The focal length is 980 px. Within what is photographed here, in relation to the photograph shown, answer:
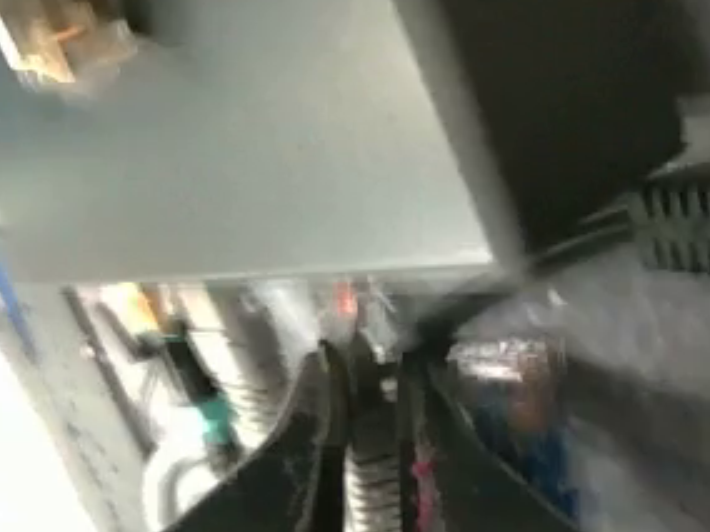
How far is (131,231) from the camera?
13.6cm

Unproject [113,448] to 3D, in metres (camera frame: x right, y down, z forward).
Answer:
(-0.082, 0.062, 0.339)

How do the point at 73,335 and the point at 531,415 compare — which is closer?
the point at 531,415

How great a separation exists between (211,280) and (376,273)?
0.040m

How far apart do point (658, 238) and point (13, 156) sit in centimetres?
11.0

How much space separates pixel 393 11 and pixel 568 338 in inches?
2.53

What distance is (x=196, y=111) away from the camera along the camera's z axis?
0.102 meters

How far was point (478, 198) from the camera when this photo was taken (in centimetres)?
7.4

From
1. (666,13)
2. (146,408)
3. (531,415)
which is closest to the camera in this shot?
(666,13)

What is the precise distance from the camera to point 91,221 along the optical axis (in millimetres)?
146

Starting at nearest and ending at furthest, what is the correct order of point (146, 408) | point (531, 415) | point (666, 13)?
point (666, 13) < point (531, 415) < point (146, 408)

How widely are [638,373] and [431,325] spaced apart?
3.4 centimetres

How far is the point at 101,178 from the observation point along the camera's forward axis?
0.135 meters

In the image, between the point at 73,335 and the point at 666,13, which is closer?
the point at 666,13

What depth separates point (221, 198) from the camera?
0.353 feet

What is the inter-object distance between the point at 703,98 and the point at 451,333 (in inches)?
2.37

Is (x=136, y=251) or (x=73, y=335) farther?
(x=73, y=335)

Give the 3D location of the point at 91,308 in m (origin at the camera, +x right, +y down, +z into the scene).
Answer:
(-0.075, 0.012, 0.283)

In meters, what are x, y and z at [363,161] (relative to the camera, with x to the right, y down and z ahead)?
(0.001, -0.009, 0.082)

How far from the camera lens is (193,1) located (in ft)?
0.298

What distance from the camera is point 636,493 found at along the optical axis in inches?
5.01

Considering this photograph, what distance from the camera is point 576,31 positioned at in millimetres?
78
